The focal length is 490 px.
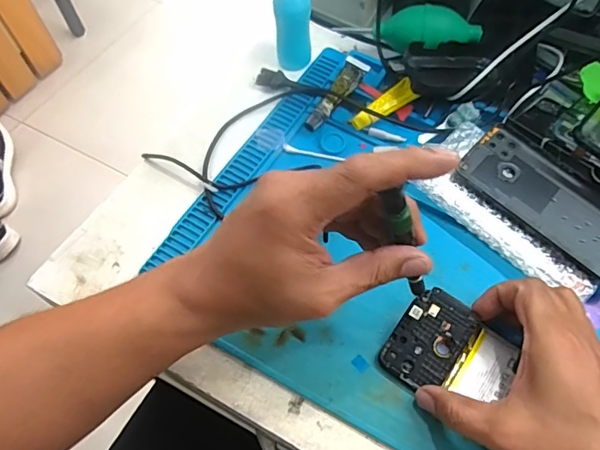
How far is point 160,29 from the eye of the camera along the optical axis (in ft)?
5.853

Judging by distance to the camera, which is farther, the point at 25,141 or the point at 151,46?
the point at 151,46

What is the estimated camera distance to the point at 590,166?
1.305 feet

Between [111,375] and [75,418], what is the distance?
1.38 inches

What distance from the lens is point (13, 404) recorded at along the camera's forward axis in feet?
0.951

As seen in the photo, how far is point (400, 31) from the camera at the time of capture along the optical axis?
475mm

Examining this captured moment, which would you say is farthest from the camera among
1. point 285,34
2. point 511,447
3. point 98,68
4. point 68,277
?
point 98,68

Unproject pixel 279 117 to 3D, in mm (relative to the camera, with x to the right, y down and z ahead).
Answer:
(-18, -103, 473)

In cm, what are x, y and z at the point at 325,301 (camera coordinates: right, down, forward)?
(1.5, 4.3, 27.5)

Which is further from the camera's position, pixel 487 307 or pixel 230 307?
pixel 487 307

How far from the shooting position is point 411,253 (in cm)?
27.9

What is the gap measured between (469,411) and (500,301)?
80 mm

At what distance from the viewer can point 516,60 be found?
1.487ft

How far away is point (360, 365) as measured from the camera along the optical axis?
0.357 m

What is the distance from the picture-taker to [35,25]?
1475 millimetres

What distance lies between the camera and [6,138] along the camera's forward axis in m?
1.386

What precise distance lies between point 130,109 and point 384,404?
1.636 meters

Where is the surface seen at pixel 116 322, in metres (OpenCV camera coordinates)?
(-0.104, 0.056, 0.295)

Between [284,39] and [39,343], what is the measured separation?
33.4cm

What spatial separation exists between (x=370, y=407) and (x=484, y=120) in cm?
29.0

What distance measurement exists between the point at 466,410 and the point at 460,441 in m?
0.044

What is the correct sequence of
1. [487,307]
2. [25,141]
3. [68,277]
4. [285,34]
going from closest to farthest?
[487,307] → [68,277] → [285,34] → [25,141]
